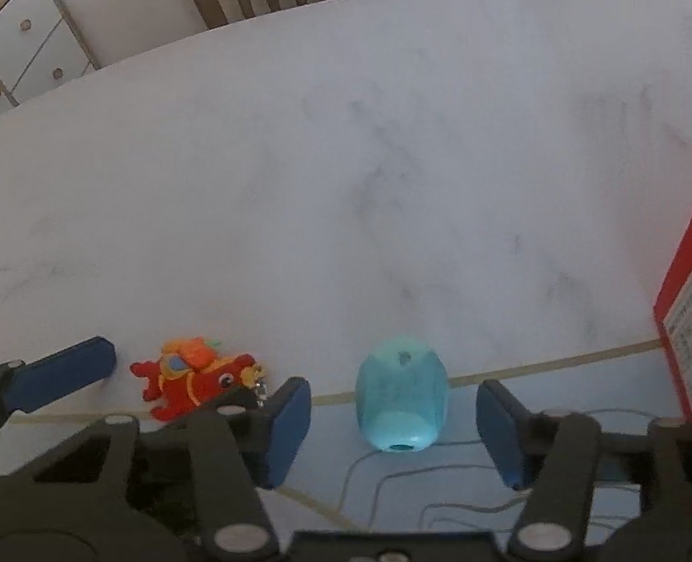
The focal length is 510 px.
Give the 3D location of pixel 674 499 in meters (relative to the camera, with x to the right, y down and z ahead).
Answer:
(0.045, 0.031, 0.057)

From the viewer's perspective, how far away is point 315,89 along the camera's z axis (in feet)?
0.939

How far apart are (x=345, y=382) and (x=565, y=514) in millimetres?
133

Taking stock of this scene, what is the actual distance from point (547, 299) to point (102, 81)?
0.380 m

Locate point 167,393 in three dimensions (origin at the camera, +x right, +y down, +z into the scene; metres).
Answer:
(-0.070, 0.044, 0.190)

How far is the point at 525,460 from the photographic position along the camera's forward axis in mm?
93

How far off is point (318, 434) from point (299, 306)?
5.5cm

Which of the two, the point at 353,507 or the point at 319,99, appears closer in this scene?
the point at 353,507

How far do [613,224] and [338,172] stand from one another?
0.130 metres

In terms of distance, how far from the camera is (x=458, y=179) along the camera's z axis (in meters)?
0.226

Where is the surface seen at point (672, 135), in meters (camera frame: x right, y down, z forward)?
(0.159, -0.072, 0.209)

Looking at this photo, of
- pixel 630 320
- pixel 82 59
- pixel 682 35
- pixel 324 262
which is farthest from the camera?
pixel 82 59

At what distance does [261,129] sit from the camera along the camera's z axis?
0.913ft

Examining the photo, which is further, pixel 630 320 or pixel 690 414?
pixel 630 320

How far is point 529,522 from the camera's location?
2.33 inches

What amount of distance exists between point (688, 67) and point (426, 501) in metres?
0.270

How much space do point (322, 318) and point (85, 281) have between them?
14.2cm

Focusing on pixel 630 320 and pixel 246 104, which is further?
pixel 246 104

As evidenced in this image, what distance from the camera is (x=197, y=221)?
0.253 metres

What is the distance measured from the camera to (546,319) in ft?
0.595

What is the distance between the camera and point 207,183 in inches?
10.51

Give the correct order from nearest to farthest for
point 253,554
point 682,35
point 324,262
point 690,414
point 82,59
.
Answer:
point 253,554
point 690,414
point 324,262
point 682,35
point 82,59

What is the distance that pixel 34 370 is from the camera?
17.4cm
